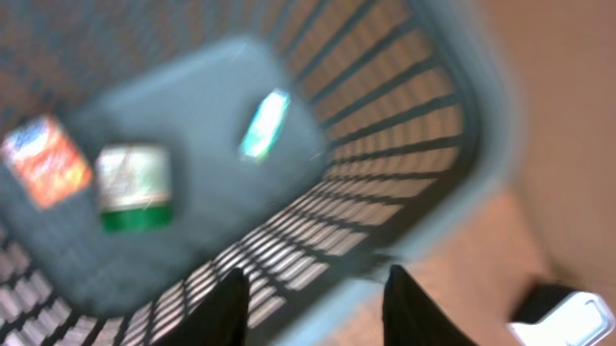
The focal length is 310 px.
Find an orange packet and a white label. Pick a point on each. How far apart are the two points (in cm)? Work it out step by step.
Orange packet: pixel (45, 161), depth ≈ 31.4 cm
White label: pixel (131, 164), depth ≈ 31.6 cm
Offset across the image ≈ 8.6 cm
Depth offset = 31.6 − 31.4 = 0.2 cm
Distance = √(offset across the image² + depth offset²) = √(8.6² + 0.2²) = 8.6 cm
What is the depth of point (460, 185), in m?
0.216
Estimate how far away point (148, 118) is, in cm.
37.4
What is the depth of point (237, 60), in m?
0.419
